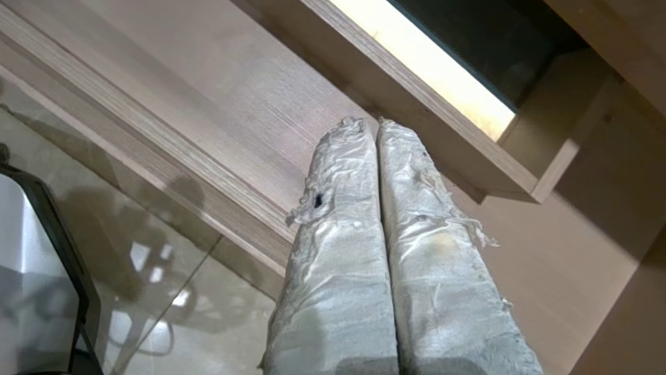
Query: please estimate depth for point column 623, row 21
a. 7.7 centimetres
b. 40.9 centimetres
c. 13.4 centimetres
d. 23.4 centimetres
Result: b. 40.9 centimetres
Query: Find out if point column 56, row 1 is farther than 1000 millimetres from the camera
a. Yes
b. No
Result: b. No
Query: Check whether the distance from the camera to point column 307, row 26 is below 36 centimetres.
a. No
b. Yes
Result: a. No
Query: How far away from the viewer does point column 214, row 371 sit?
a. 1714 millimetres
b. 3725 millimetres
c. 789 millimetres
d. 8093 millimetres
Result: c. 789 millimetres
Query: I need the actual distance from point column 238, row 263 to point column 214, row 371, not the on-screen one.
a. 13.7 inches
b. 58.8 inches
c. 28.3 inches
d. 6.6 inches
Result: d. 6.6 inches
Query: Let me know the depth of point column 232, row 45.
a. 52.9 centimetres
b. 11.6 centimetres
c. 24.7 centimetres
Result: a. 52.9 centimetres
